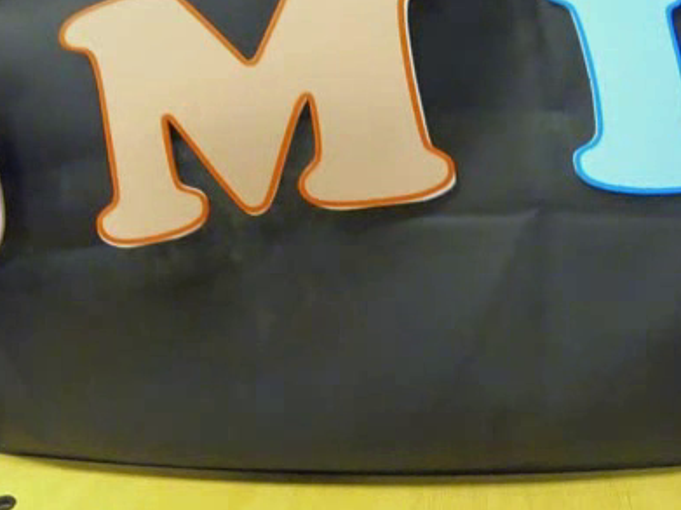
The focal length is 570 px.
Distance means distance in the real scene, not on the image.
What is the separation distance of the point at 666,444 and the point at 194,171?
0.60 m

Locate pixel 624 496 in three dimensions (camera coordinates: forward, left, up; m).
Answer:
(0.484, -0.307, -0.273)

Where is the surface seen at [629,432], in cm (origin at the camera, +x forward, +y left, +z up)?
(51.8, -31.6, -20.1)

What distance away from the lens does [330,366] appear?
1.863 feet

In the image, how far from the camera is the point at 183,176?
550mm

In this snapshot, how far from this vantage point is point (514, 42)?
508 mm

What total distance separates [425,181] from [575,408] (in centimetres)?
30.2

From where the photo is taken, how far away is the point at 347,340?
0.56 metres

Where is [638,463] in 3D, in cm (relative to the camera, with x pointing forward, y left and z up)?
(52.4, -34.1, -24.7)

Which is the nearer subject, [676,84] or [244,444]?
[676,84]

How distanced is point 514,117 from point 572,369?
0.29m

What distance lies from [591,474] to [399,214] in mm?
386

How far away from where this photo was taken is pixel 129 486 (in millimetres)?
602

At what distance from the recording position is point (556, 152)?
0.51 m

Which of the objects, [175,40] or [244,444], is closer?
[175,40]

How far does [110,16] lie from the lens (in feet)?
1.72

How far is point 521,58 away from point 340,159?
216mm

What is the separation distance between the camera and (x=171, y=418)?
0.61 meters

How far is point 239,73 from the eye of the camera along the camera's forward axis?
20.70 inches

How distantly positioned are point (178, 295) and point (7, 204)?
25.2 centimetres
